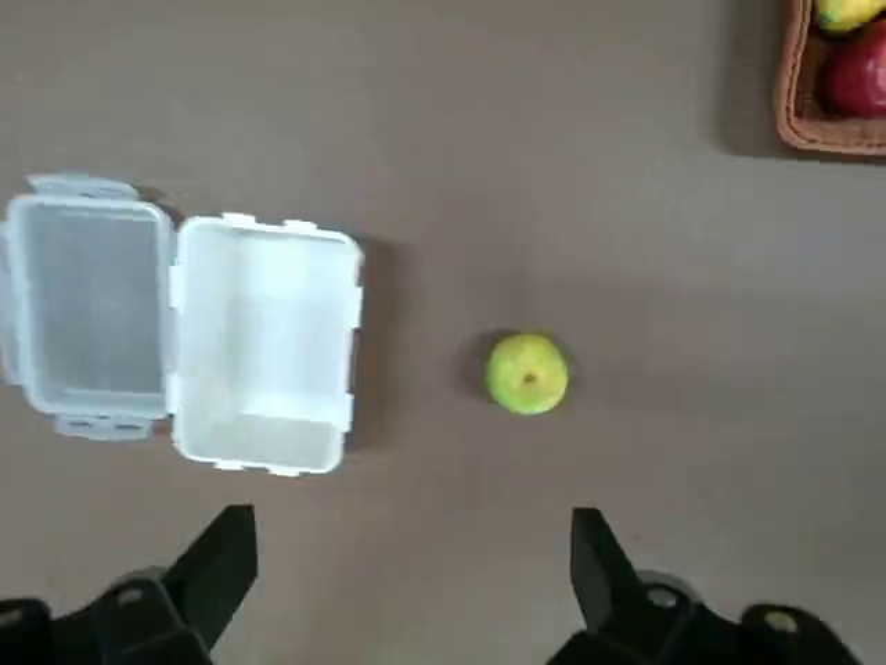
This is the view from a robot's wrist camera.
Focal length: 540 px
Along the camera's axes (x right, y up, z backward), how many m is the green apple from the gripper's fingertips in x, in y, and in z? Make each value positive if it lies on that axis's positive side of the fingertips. 0.087, 0.019, -0.358
